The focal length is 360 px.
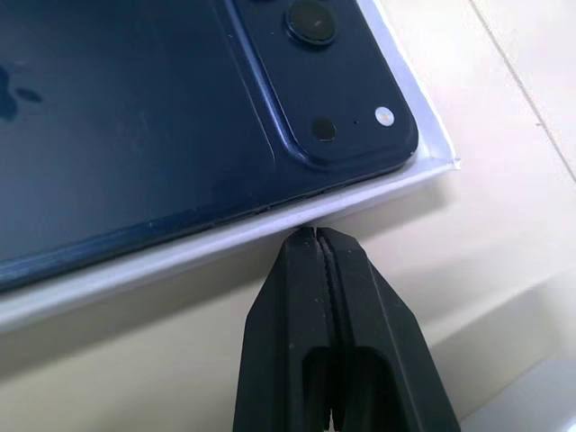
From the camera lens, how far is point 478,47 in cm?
16.9

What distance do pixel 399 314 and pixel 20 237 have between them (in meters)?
0.075

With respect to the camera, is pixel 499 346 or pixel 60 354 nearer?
pixel 60 354

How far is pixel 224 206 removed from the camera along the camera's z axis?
0.269 ft

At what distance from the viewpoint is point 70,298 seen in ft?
0.236

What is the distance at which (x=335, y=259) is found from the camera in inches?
2.92

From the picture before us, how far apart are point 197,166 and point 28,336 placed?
53 mm

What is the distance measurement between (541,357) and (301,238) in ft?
0.341

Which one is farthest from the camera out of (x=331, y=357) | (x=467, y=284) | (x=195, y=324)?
(x=467, y=284)

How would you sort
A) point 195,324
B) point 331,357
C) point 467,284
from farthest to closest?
point 467,284, point 195,324, point 331,357

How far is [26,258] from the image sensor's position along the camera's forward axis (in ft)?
0.222

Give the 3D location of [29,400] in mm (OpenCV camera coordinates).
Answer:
(-55, 40, 76)

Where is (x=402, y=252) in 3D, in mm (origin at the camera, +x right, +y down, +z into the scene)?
(38, 12, 115)

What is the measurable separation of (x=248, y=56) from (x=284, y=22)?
0.059 ft

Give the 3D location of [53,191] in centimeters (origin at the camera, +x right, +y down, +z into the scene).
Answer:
(-4.8, -0.5, 7.4)

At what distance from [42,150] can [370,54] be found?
3.74 inches

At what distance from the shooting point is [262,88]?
9.4cm

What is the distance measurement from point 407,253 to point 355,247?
45 mm

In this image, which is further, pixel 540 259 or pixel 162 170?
pixel 540 259

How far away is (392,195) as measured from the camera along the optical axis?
11.3 centimetres

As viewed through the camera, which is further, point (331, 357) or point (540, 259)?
point (540, 259)

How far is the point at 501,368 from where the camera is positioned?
0.114 m

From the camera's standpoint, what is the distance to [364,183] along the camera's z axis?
101 millimetres
